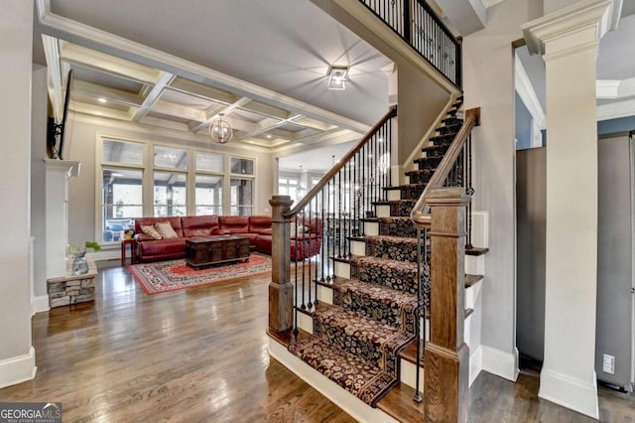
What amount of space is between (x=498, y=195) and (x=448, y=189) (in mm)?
1146

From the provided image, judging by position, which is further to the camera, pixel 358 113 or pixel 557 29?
pixel 358 113

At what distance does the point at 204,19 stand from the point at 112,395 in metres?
3.32

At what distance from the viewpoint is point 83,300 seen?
3.53m

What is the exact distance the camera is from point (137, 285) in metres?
4.34

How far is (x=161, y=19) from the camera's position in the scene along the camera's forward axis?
9.20 ft

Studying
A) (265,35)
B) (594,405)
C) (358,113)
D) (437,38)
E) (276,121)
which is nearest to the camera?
(594,405)

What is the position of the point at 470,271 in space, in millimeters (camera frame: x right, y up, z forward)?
(1236, -484, 2248)

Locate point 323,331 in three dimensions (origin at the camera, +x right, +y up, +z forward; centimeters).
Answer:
(5, -94, 219)

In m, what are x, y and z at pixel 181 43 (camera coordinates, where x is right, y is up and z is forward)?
(-1.57, 1.94, 3.22)

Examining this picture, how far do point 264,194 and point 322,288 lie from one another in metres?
7.37

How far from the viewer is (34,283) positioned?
10.5ft

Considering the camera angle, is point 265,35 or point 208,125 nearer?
point 265,35

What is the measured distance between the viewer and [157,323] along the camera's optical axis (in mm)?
2990

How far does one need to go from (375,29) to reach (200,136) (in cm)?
616

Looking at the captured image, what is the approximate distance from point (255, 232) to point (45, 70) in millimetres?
5599

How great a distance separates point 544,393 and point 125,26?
4827 mm

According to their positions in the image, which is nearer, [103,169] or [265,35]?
[265,35]

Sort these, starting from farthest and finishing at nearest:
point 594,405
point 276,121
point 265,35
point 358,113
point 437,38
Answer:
1. point 276,121
2. point 358,113
3. point 437,38
4. point 265,35
5. point 594,405

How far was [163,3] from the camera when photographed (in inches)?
102

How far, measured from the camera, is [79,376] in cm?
204

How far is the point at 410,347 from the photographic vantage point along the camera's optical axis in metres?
1.78

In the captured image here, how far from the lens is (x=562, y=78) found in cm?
186
